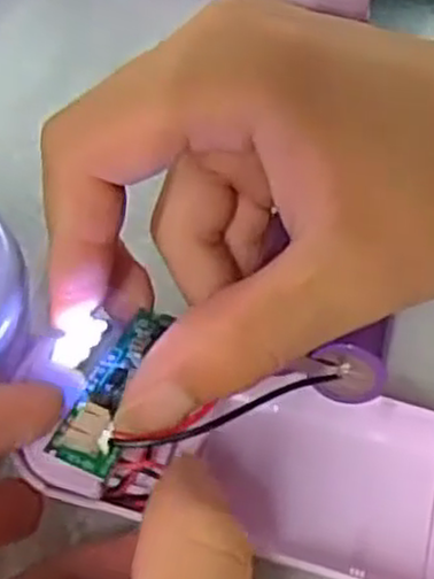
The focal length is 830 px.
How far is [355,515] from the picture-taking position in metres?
0.190

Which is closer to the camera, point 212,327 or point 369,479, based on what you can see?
point 212,327

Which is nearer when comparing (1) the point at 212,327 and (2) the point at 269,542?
(1) the point at 212,327

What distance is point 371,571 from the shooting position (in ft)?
0.603

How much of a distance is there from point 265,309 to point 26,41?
166 millimetres

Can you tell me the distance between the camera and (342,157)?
155 millimetres

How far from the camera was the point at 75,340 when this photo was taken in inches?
6.89

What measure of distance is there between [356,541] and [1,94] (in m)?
0.176

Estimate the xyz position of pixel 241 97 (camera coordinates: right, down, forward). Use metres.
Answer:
(0.005, -0.036, 0.152)

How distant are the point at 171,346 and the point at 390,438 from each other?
0.063 m

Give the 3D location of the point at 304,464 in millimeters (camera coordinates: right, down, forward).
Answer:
(21, 40, 194)

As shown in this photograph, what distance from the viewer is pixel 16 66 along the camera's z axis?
0.908ft

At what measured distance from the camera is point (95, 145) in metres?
0.158

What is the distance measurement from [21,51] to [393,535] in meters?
0.194

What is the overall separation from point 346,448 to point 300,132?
3.15 inches

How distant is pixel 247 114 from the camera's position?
15.4 centimetres

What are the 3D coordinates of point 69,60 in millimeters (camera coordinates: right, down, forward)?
(-49, -76, 278)

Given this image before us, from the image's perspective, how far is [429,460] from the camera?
0.637ft

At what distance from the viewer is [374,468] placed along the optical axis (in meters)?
0.194

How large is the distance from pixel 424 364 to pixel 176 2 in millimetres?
159
